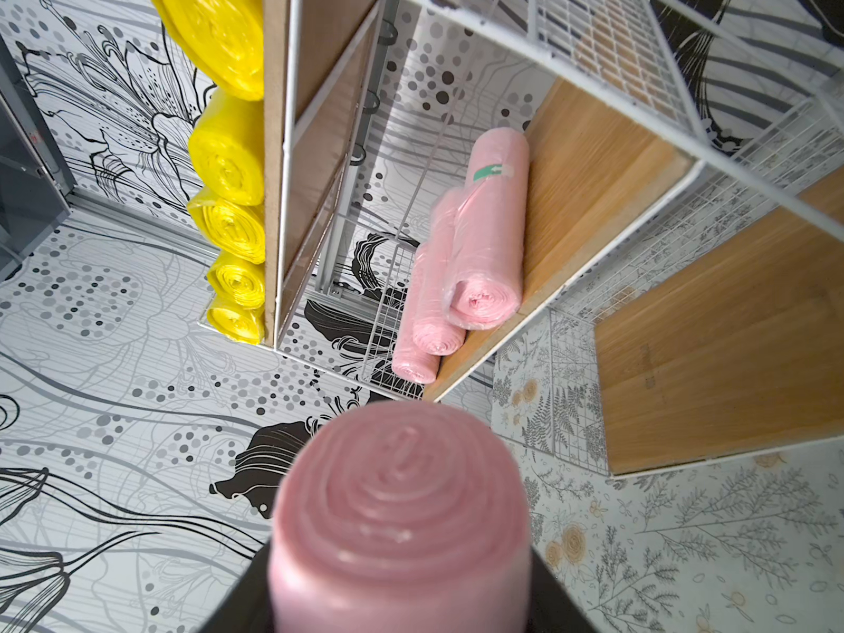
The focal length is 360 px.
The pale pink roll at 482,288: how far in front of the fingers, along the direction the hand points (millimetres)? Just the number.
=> 151
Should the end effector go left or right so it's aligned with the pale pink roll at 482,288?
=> right
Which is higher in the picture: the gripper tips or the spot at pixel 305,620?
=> the gripper tips
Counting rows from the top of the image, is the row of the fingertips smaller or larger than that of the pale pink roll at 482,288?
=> larger
